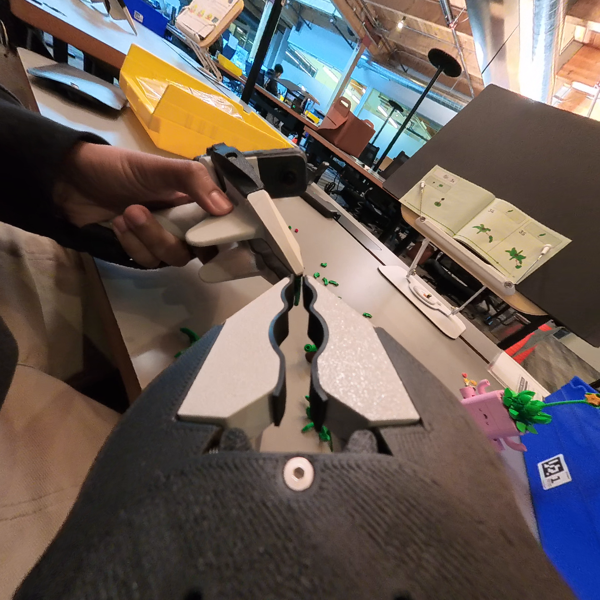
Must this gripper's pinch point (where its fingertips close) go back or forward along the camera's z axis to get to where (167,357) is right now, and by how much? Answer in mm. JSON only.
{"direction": "forward", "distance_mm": 32}

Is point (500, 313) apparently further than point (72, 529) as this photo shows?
Yes

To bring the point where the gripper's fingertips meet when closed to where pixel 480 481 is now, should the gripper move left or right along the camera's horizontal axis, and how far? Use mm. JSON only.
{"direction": "right", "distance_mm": 37}

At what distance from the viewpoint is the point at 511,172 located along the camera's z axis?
467 mm

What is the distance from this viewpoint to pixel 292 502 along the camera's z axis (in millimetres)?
46

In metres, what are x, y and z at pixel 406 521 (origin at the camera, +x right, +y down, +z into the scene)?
(0.019, 0.039, 0.044)

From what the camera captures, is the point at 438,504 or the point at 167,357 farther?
the point at 167,357

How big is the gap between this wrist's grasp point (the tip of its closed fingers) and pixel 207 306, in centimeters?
12.6

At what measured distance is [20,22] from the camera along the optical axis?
0.476 metres

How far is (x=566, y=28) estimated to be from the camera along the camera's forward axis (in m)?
3.160

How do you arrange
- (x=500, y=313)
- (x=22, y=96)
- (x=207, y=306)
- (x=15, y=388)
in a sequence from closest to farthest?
(x=15, y=388) < (x=207, y=306) < (x=22, y=96) < (x=500, y=313)

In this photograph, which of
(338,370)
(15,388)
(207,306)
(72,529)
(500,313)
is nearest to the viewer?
(72,529)

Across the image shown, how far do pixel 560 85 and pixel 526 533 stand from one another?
20.802 feet

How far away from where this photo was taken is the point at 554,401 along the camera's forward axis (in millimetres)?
358

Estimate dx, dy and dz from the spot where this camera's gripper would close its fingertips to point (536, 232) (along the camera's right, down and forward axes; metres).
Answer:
(0.404, -0.100, 0.278)

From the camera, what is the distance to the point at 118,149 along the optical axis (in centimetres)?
17.6

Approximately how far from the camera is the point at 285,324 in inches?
4.14

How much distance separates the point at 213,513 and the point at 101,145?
236 millimetres

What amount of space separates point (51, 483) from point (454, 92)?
7.092 metres

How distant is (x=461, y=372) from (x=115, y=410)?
476 millimetres

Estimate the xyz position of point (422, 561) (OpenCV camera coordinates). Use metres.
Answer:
(0.019, 0.041, 0.040)

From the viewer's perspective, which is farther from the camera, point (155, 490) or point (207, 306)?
point (207, 306)

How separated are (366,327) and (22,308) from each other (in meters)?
0.266

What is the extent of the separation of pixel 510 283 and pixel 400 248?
186.1cm

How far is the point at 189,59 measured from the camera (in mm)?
1237

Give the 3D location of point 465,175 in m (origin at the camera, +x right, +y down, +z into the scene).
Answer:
(0.330, -0.247, 0.500)

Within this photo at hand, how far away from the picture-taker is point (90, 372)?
23.5 cm
